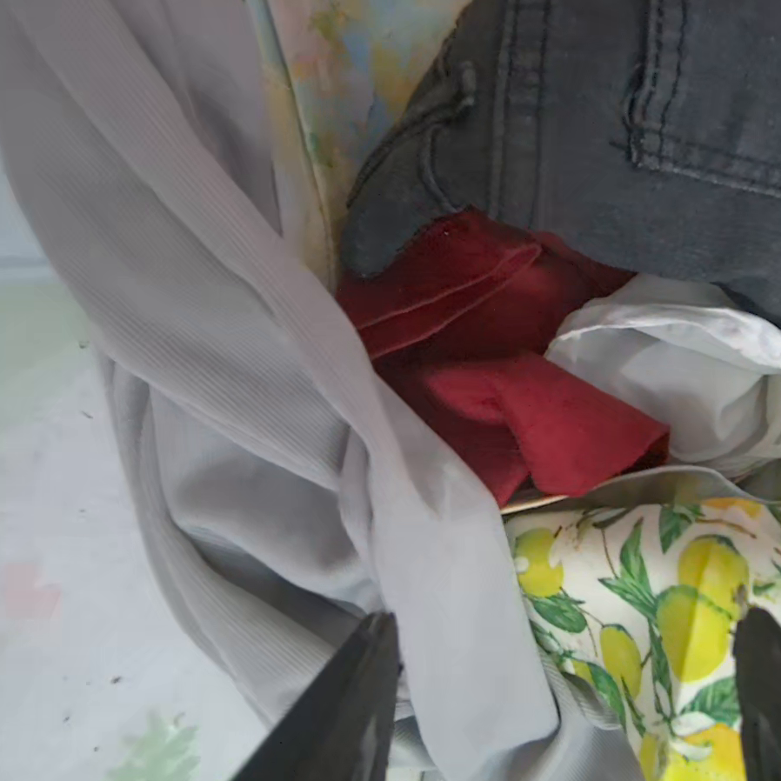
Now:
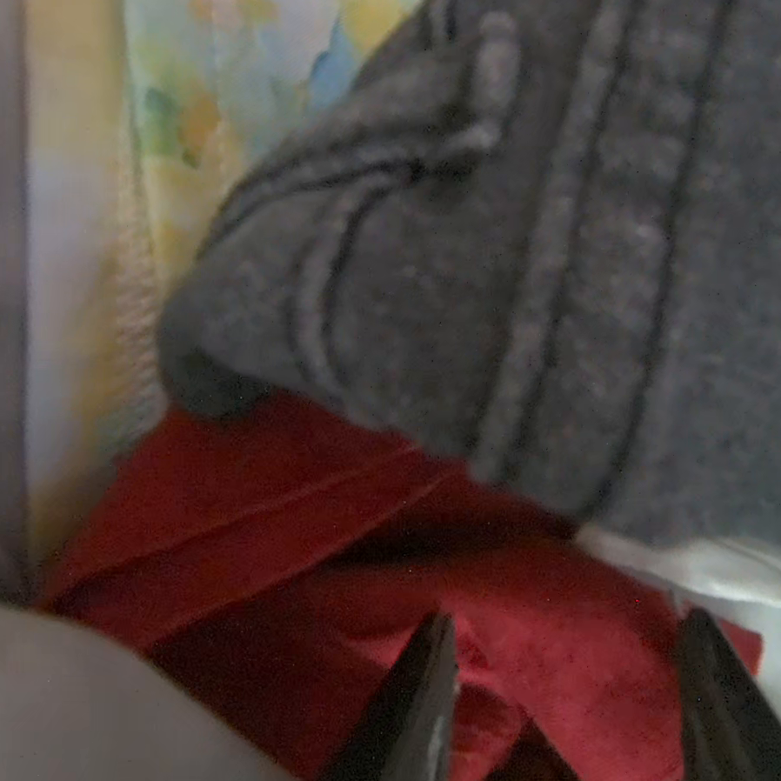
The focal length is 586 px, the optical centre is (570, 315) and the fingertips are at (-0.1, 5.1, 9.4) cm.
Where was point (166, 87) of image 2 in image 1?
[315, 132]
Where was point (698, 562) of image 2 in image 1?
[620, 313]
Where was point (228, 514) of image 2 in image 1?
[386, 305]
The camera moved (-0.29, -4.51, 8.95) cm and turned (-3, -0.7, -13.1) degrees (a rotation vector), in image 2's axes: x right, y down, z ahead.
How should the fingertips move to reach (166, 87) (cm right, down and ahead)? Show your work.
In image 1: (315, 132)
Lens distortion: small
Corrected for the turn = (315, 132) rotated by (3, 0.7, 13.1) degrees = (371, 45)
Disparity in x = 371 - 166 = 205 px
Pixels from centre = 371 - 570 = -199 px
Depth = (focal length * move right - pixels from centre * move ahead) / disparity = (586 * (-0.29) - (-199) * 8.95) / 205 = (-169.94 - (-1781.05)) / 205 = 1611.11 / 205 = 7.9 cm
Right of the camera ≈ -5.4 cm
Down from the camera ≈ -2.9 cm
From the fingertips = (right, down, depth) - fingertips = (-5.4, -2.9, 7.9) - (-0.1, 5.1, 9.4) = (-5.3, -8.0, -1.5) cm
Is that point where the fingertips would close? no
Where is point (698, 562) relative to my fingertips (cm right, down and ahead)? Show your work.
In image 1: (620, 313)
Lens distortion: small
Corrected for the turn = (620, 313) rotated by (3, 0.7, 13.1) degrees = (630, 295)
Disparity in y = 295 - 562 = -267 px
Pixels from centre = 295 - 315 = -20 px
Depth = (focal length * move down - pixels from centre * move ahead) / disparity = (586 * (-4.51) - (-20) * 8.95) / (-267) = (-2642.86 - (-179)) / (-267) = -2463.86 / (-267) = 9.2 cm
Right of the camera ≈ 2.0 cm
Down from the camera ≈ 3.6 cm
From the fingertips = (right, down, depth) - fingertips = (2.0, 3.6, 9.2) - (-0.1, 5.1, 9.4) = (2.1, -1.5, -0.2) cm
Is that point where the fingertips would close? maybe
